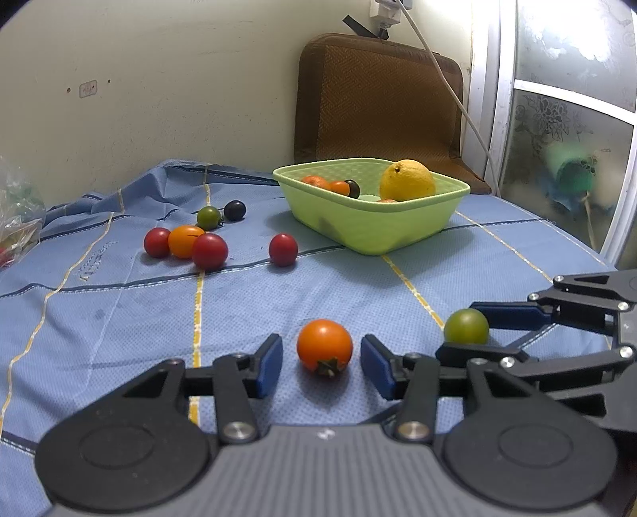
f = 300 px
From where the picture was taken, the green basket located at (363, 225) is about 22.9 centimeters away.
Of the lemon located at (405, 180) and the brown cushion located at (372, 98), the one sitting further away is the brown cushion.
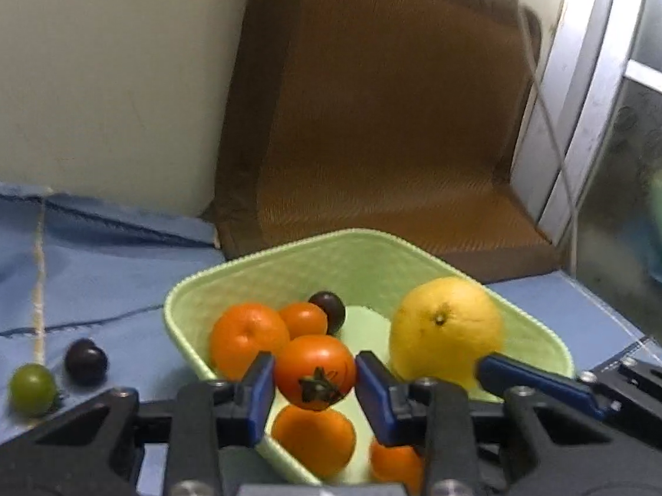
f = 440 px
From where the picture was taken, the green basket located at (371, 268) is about 29.5 centimeters away.
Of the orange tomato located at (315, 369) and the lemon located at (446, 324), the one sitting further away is the lemon.
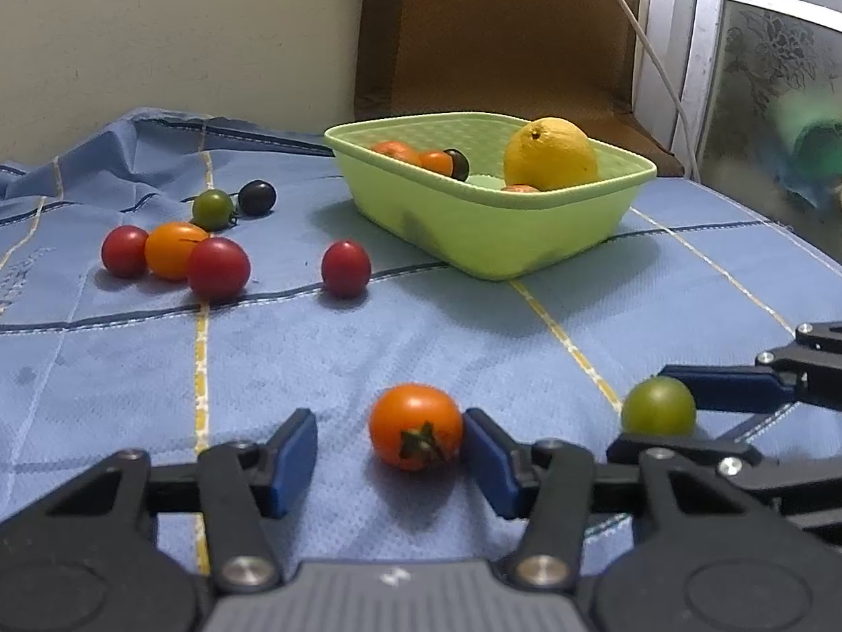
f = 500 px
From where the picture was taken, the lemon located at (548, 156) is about 28.8 centimeters away.
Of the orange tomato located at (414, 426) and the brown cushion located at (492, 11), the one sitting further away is the brown cushion.
